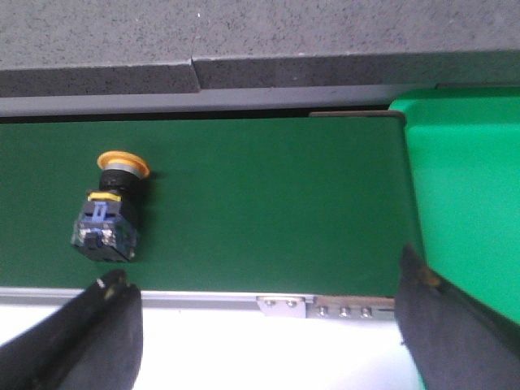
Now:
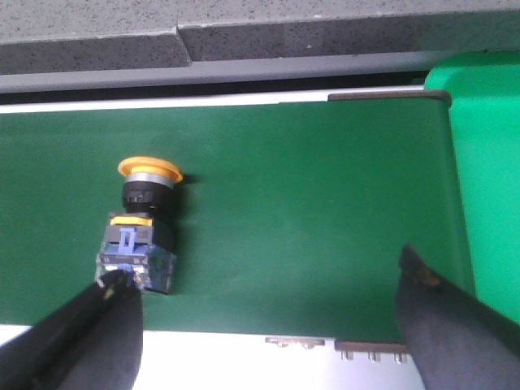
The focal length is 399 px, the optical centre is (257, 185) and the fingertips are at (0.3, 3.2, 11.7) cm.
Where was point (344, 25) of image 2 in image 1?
[321, 61]
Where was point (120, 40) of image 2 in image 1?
[146, 68]
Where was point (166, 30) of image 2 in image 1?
[183, 61]
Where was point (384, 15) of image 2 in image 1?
[352, 54]
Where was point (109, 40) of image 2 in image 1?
[136, 68]
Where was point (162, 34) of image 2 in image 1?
[180, 64]
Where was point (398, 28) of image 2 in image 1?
[364, 65]
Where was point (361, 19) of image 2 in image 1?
[335, 57]
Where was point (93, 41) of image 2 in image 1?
[123, 69]
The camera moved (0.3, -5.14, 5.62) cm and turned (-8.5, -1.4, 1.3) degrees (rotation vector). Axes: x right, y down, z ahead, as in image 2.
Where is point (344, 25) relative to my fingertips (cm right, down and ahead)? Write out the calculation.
Match in image 1: (321, 61)
Lens distortion: small
Without the rotation = (321, 61) rotated by (8.5, 1.4, -1.3) degrees = (332, -10)
Parallax in y = -10 - 25 = -35 px
Pixels from centre = -10 - 185 = -195 px
Depth = (focal length × move down - pixels from centre × move ahead) / parallax = (399 × (-5.14) - (-195) × 5.62) / (-35) = (-2050.86 - (-1095.9)) / (-35) = -954.96 / (-35) = 27.3 cm
Right of the camera = (x - centre x) × depth / focal length = (344 - 257) × 27.3 / 399 = 6.0 cm
Down from the camera = (y - centre y) × depth / focal length = (25 - 185) × 27.3 / 399 = -10.9 cm
From the fingertips = (right, down, depth) - fingertips = (6.0, -10.9, 27.3) - (0.3, 3.2, 11.7) = (5.7, -14.1, 15.6) cm
If I closed now, would that point be between the fingertips? no
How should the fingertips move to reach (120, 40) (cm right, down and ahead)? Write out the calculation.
Match in image 1: (146, 68)
Lens distortion: small
Without the rotation = (146, 68) rotated by (8.5, 1.4, -1.3) degrees = (147, 4)
Parallax in y = 4 - 40 = -36 px
Pixels from centre = 4 - 185 = -181 px
Depth = (focal length × move down - pixels from centre × move ahead) / parallax = (399 × (-5.14) - (-181) × 5.62) / (-36) = (-2050.86 - (-1017.22)) / (-36) = -1033.64 / (-36) = 28.7 cm
Right of the camera ≈ -9.7 cm
Down from the camera ≈ -10.3 cm
From the fingertips = (right, down, depth) - fingertips = (-9.7, -10.3, 28.7) - (0.3, 3.2, 11.7) = (-10.0, -13.5, 17.0) cm
If I closed now, would that point be between the fingertips? no
